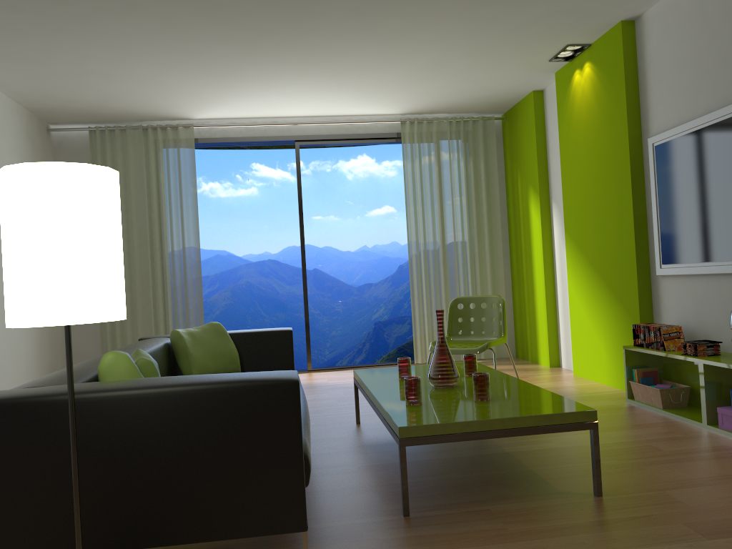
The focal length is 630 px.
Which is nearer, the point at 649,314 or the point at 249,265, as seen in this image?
the point at 649,314

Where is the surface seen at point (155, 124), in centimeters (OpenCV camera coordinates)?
(-214, -152, 645)

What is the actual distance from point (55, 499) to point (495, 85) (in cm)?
505

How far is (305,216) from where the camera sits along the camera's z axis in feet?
42.1

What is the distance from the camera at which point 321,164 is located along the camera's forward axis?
42.2ft

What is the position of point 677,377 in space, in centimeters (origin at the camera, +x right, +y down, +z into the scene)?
(203, 67, 413)

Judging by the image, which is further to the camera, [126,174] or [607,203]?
[126,174]

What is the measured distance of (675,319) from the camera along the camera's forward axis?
164 inches

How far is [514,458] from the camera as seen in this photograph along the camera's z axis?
3122 mm

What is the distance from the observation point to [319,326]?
12.8 m

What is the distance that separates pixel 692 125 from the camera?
384 cm

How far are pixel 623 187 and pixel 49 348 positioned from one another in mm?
5172

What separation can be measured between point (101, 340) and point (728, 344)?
5.37 m

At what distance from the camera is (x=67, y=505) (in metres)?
1.88

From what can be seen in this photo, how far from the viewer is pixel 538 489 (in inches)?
105

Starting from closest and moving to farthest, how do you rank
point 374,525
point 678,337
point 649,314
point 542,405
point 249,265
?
point 374,525, point 542,405, point 678,337, point 649,314, point 249,265

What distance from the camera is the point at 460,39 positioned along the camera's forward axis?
182 inches

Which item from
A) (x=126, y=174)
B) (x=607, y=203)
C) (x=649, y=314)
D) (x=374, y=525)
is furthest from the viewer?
(x=126, y=174)

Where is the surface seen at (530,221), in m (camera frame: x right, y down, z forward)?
(1.63, -0.52, 6.26)

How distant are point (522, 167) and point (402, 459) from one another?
458cm

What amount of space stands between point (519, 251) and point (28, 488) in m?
5.47

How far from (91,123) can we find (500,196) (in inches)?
168

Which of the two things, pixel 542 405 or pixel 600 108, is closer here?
pixel 542 405
